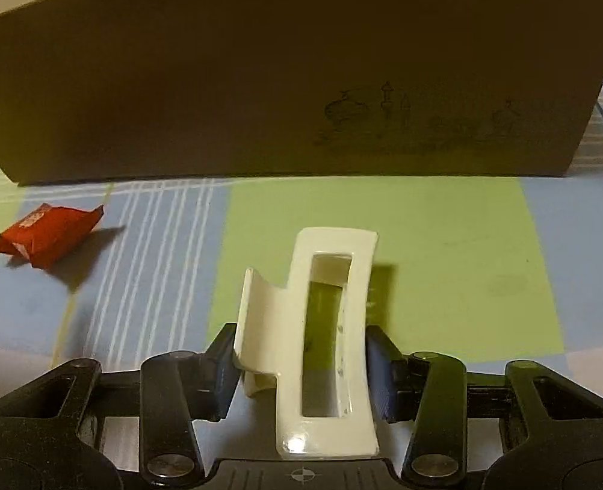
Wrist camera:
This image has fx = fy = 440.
Input: Distance of pixel [180, 225] from the lens?
Output: 8.7 inches.
Input: Distance of the white hair clip at [324, 342] from the lens?
Output: 6.1 inches.
Input: Distance of the checked desk at [423, 233] from the lens?
Output: 7.8 inches.
Input: Distance of pixel [144, 403] from the lens?
Output: 3.0 inches.
Input: Distance of the brown box at [278, 70] from the lens?
Output: 6.7 inches.
Input: Distance of pixel [238, 81] from the lens?
Output: 7.0 inches.
Input: The brown box at [278, 70] to the white hair clip at [324, 342], how far?
Output: 4.2 inches.
